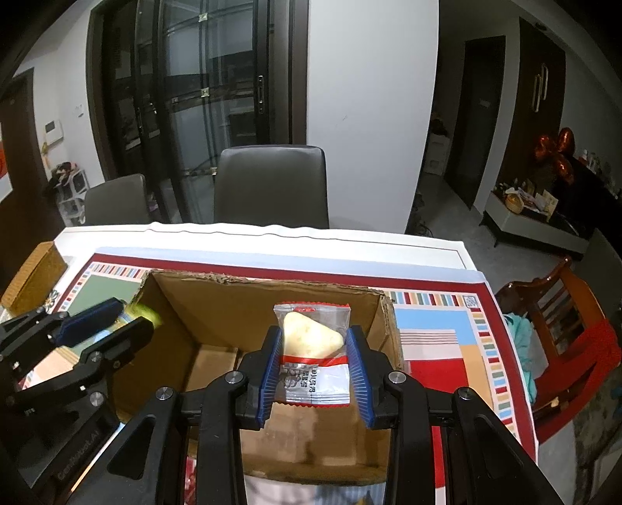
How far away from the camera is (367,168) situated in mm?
1123

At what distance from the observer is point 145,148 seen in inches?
47.72

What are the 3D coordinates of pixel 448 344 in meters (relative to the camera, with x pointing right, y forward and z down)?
(0.204, 0.313, 0.118)

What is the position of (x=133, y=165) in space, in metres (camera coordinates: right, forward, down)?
(-1.499, 1.428, -0.843)

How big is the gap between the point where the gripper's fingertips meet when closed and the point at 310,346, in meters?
0.014

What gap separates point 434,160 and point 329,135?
247.5 centimetres

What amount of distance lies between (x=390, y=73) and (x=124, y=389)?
1268 mm

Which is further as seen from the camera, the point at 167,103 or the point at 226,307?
the point at 167,103

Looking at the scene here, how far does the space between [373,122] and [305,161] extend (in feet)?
1.752

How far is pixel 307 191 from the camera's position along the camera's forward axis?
722mm

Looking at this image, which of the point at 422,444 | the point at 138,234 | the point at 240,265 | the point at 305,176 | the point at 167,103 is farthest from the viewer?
the point at 167,103

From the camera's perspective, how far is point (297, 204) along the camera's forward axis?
2.424 feet

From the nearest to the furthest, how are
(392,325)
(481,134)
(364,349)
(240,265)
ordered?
(364,349) → (392,325) → (240,265) → (481,134)

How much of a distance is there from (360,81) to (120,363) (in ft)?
3.897

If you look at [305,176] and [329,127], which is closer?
[305,176]

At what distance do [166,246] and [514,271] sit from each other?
227.8cm

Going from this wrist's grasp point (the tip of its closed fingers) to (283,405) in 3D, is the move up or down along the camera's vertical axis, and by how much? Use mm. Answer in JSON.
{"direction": "down", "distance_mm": 126}

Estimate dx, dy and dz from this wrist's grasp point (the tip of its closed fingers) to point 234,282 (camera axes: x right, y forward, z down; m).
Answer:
(-0.071, 0.071, -0.023)

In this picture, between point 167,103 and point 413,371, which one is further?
point 167,103

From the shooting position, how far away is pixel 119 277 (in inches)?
15.82

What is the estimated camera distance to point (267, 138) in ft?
3.732

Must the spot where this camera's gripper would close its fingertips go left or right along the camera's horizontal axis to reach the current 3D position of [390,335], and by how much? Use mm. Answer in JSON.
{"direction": "right", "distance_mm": 56}

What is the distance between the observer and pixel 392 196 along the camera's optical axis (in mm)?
1212

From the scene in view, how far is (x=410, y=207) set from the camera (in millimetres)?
1242

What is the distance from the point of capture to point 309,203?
2.406 feet

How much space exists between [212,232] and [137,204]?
37.6cm

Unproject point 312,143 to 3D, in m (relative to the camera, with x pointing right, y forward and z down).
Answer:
(-0.011, 1.060, -0.607)
